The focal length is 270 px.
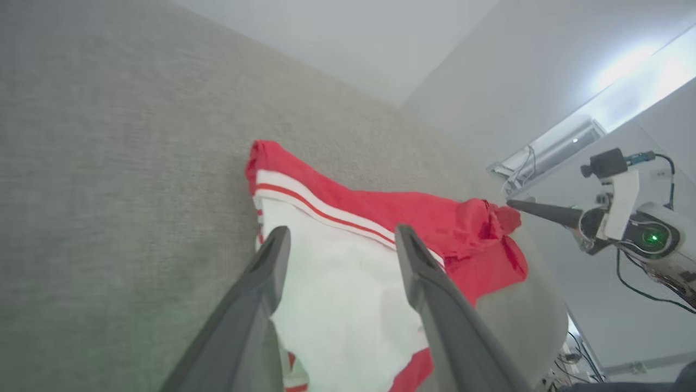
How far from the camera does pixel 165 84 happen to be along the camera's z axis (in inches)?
8.46

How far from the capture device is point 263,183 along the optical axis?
0.188 m

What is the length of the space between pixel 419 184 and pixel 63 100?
34.8cm

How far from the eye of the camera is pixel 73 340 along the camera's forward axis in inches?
4.28

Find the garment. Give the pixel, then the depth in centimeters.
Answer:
(348, 272), 19.0 centimeters

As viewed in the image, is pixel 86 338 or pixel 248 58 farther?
pixel 248 58

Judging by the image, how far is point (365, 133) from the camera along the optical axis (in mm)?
366

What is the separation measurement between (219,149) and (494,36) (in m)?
0.724

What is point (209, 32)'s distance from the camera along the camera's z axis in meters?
0.304

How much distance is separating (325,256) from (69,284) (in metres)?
0.134

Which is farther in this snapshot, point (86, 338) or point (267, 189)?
point (267, 189)

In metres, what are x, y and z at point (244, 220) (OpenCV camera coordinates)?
(-0.070, 0.022, 0.184)

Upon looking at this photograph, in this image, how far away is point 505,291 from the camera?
0.352 metres

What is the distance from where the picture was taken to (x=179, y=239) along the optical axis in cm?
15.4

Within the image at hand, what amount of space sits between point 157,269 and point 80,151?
0.280ft

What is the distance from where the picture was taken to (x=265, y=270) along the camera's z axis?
81 mm

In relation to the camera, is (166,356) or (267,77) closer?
(166,356)

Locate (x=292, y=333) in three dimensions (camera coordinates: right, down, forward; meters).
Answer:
(-0.031, 0.082, 0.150)
